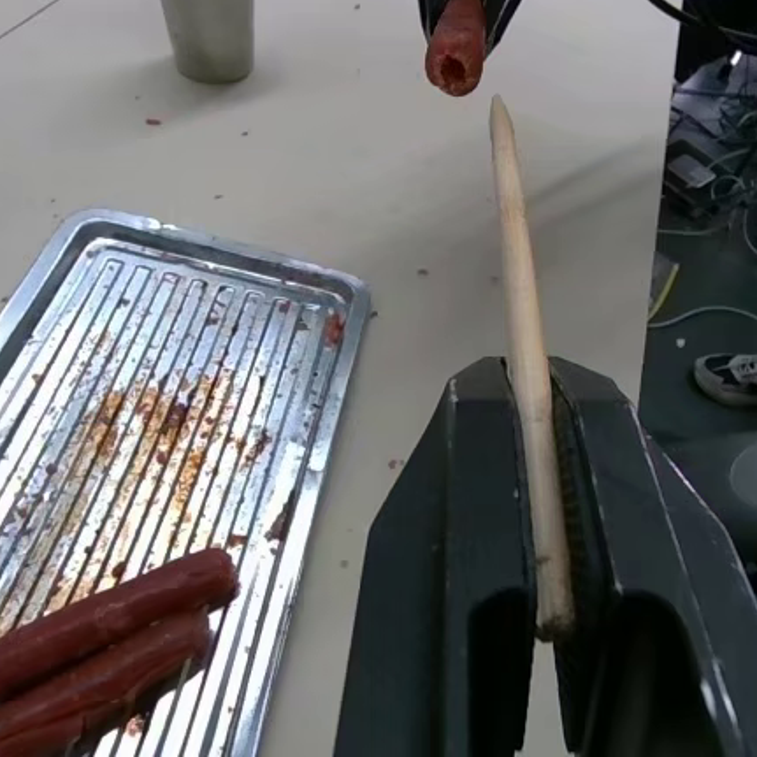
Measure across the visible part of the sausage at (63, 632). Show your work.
Physical size ~ 1.6 cm
Edge pixels: (54, 611), (76, 659)
Size in pixels = sqrt((76 - 54)**2 + (659 - 611)**2) = 53 px
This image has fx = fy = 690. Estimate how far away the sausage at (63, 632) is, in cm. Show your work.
Depth = focal length * physical size / size in pixels = 690 * 1.6 / 53 = 20.8 cm
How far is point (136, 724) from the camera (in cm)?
20.9
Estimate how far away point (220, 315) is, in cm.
30.6
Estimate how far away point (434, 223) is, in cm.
37.3
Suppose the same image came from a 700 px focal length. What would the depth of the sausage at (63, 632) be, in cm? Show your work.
Depth = focal length * physical size / size in pixels = 700 * 1.6 / 53 = 21.1 cm
